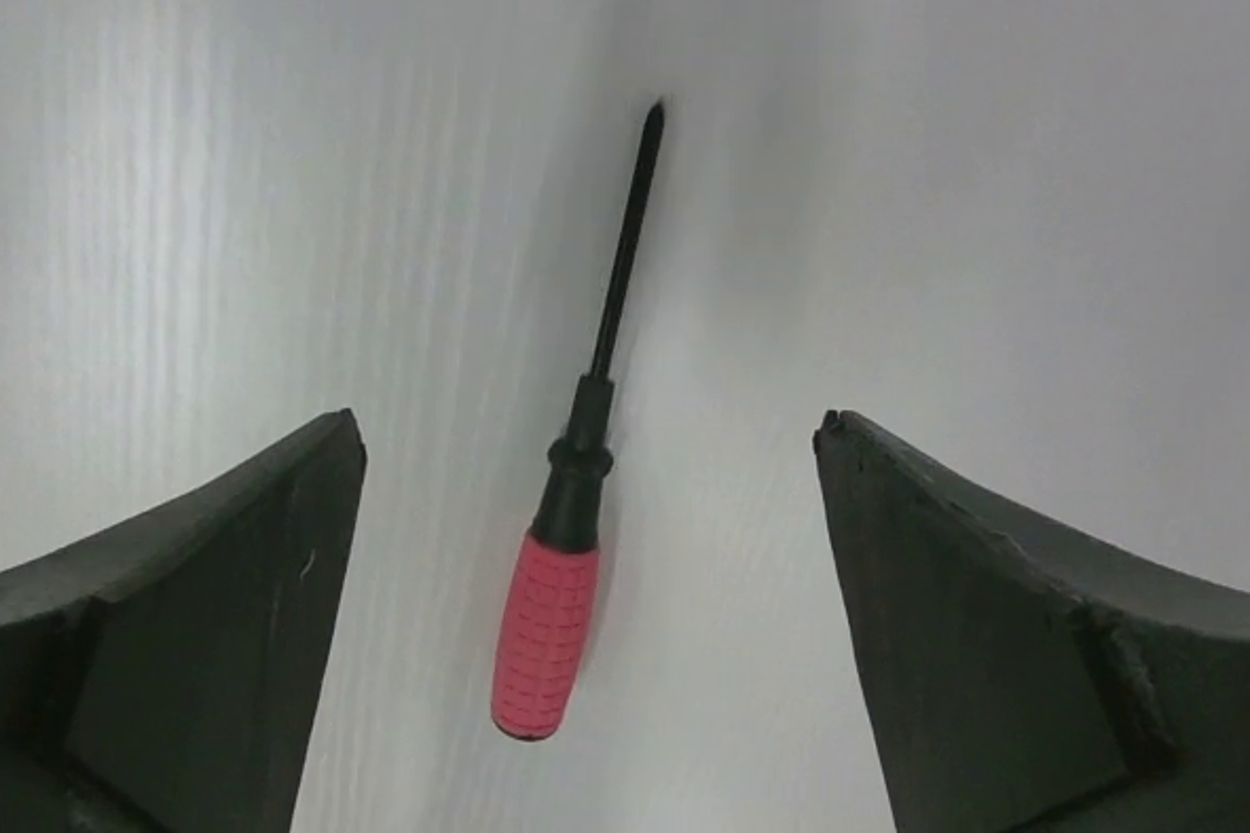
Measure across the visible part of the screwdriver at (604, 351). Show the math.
Actual size: about 16.5 cm
Edges: (519, 739), (660, 101)
Size in the image = sqrt((660 - 519)^2 + (739 - 101)^2) = 653 px
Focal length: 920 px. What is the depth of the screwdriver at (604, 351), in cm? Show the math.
Distance from the camera = focal length * actual size / size in the image = 920 * 16.5 / 653 = 23.2 cm
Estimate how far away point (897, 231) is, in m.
0.227
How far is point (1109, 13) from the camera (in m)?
0.214
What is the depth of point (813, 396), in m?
0.239
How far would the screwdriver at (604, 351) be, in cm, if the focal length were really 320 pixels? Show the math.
Distance from the camera = focal length * actual size / size in the image = 320 * 16.5 / 653 = 8.1 cm
